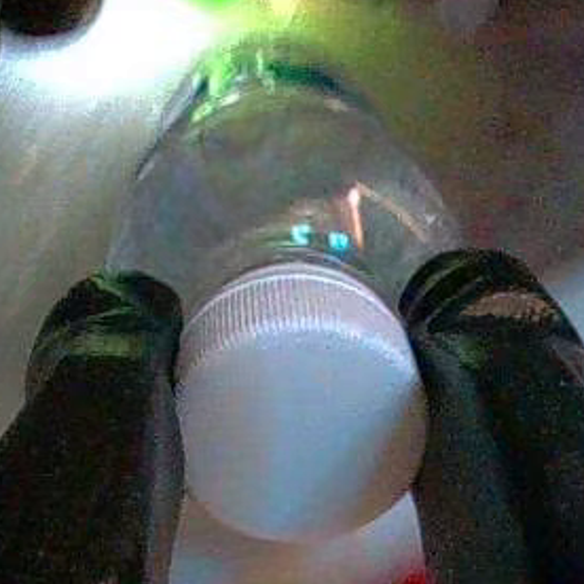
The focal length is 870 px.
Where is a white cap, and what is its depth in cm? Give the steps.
Pixel: (299, 396)
Edge pixels: (284, 266), (316, 539)
Span in the image = sqrt((316 - 284)**2 + (539 - 266)**2) = 275 px
Physical span ~ 3.0 cm
Distance from the camera = focal length * physical span / span in the image = 870 * 3.0 / 275 = 9.5 cm
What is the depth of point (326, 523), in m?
0.092
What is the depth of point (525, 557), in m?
0.064
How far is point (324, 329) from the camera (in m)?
0.086
